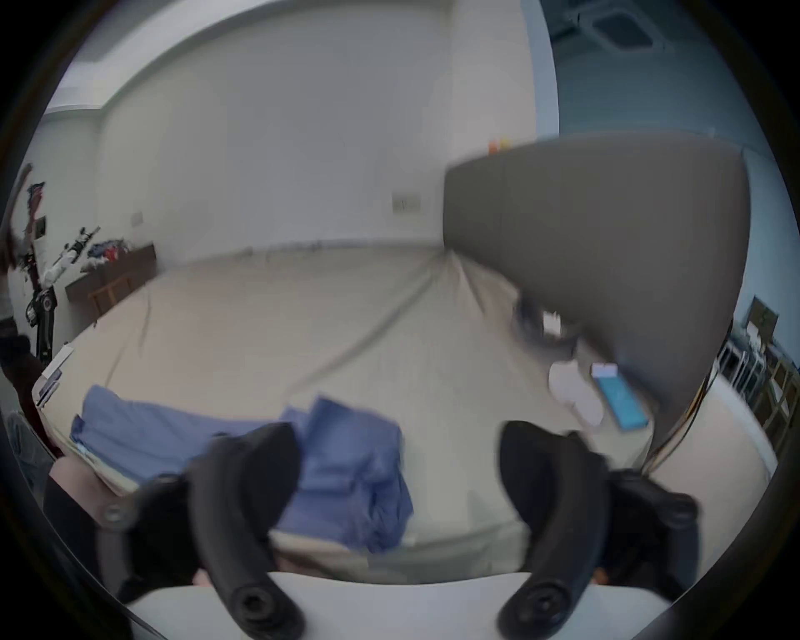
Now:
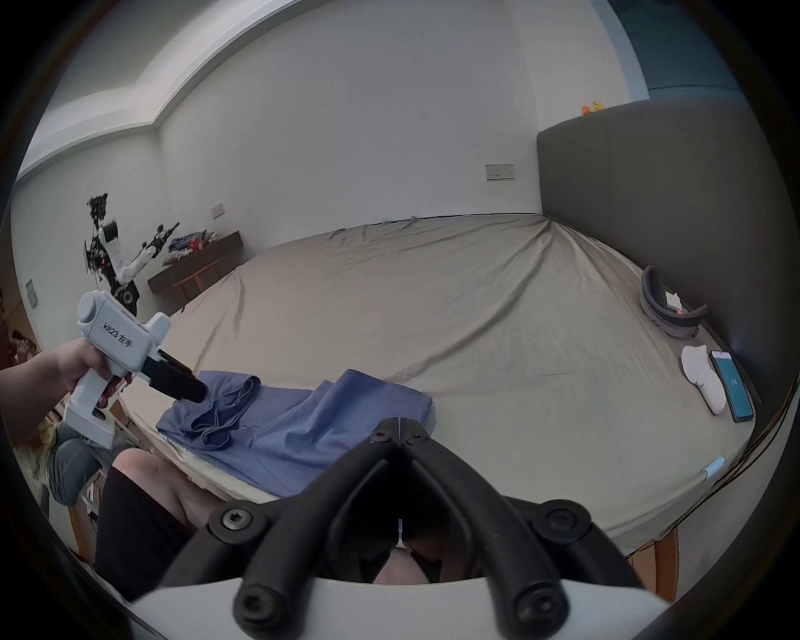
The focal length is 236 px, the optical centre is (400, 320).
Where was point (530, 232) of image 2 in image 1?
[423, 260]
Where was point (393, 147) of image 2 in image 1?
[308, 171]
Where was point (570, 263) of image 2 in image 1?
[451, 291]
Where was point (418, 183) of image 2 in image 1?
[326, 208]
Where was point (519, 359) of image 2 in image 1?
[371, 382]
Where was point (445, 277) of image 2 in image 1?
[326, 305]
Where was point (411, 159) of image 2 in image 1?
[323, 185]
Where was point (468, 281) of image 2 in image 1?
[345, 309]
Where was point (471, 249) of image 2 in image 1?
[359, 277]
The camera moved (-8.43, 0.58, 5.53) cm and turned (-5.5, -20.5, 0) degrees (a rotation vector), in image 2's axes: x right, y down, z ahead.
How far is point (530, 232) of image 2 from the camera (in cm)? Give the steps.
Same point in image 1: (423, 260)
Lens distortion: too large to triangulate
Estimated depth ≈ 82.2 cm
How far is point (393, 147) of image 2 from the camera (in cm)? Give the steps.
Same point in image 1: (308, 171)
Lens distortion: too large to triangulate
Estimated depth ≈ 115.8 cm
